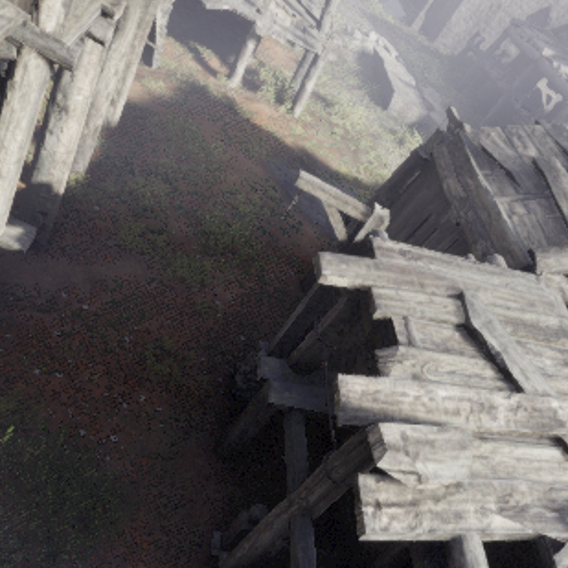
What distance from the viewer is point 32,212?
11.6 meters

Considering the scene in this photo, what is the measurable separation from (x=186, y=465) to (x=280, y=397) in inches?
104

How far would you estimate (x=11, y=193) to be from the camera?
906 centimetres

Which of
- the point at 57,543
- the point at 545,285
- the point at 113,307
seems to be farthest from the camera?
the point at 113,307

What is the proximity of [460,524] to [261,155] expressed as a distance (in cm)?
1486

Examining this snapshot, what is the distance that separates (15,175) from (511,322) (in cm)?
684

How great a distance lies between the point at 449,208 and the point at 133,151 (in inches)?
328

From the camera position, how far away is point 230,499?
9899 millimetres

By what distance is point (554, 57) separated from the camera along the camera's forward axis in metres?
29.6

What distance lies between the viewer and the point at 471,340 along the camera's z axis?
642 cm

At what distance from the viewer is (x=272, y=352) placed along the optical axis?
10903 millimetres

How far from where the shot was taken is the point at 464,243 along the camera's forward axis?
9.95 meters

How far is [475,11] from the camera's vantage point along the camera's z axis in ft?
127

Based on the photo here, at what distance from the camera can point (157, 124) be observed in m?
16.9

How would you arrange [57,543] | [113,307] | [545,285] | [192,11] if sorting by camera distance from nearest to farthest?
[545,285], [57,543], [113,307], [192,11]

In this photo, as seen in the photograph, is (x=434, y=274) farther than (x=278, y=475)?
No

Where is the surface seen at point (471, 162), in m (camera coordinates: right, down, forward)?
(3.53, -2.26, 10.63)

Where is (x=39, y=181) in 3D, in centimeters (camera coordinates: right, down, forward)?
(-400, -172, 1122)

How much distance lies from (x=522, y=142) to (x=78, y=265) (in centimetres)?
902

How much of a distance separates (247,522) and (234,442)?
176cm

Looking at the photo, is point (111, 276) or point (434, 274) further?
point (111, 276)

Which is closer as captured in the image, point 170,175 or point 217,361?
point 217,361

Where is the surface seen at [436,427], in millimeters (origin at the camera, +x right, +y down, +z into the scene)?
(1356, 1269, 4974)
